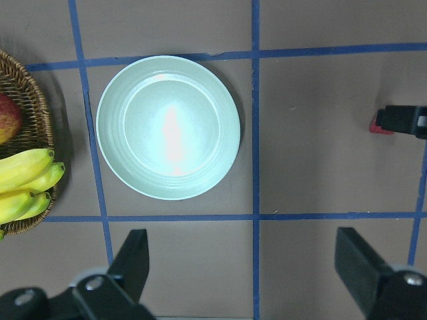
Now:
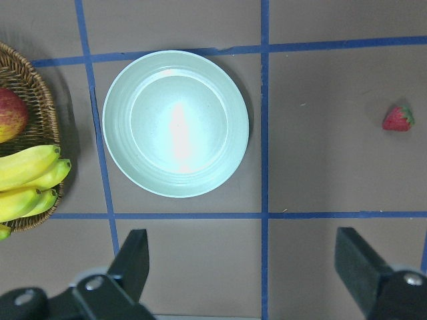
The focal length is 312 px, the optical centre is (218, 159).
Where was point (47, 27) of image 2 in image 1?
[41, 31]
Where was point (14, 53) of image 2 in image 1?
[8, 57]
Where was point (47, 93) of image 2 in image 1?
[41, 97]
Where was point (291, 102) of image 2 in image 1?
[282, 106]
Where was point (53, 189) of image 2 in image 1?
[47, 192]
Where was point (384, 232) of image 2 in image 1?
[372, 232]
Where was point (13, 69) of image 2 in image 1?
[7, 73]
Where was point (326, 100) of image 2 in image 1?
[315, 104]
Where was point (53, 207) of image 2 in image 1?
[47, 209]
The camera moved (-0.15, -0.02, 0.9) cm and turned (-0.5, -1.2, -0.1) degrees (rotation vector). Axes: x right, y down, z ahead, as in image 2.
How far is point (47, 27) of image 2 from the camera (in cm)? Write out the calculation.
Same point in image 1: (41, 31)
Lens distortion: small
With the camera's turn undone = (41, 31) rotated by (0.5, 1.2, 0.1) degrees = (49, 29)
Disparity in x = 49 - 47 = 2 px, too small to triangulate
Estimated depth ≈ 41.6 cm
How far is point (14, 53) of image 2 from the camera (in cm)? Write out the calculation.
Same point in image 1: (8, 57)
Lens distortion: small
With the camera's turn undone = (8, 57) rotated by (0.5, 1.2, 0.1) degrees = (17, 55)
Disparity in x = 17 - 14 = 3 px, too small to triangulate
Estimated depth ≈ 39.5 cm
